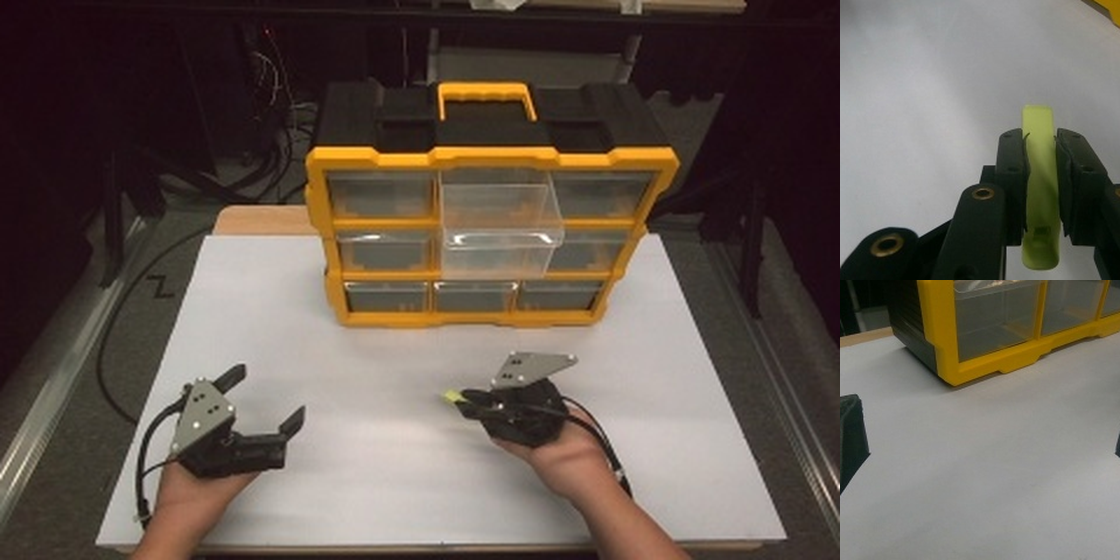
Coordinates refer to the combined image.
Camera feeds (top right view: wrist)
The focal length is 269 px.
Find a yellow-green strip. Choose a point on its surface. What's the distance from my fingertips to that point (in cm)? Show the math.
Where the fingertips would meet: at (1039, 160), depth ≈ 11.2 cm
Yellow-green strip: at (1040, 183), depth ≈ 9.0 cm
Forward = object depth − fingertip depth = 9.0 − 11.2 = -2.2 cm
Right of the fingertips ≈ -0.1 cm
Down from the fingertips ≈ 0.6 cm
Total distance = √(forward² + right² + down²) = √((-2.2)² + (-0.1)² + 0.6²) = 2.3 cm
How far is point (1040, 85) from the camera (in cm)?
19.3
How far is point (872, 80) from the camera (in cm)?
20.3
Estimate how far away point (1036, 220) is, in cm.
8.6
